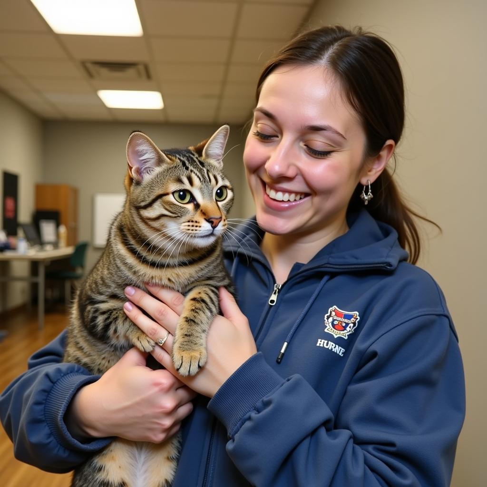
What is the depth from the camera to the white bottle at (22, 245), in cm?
553.9
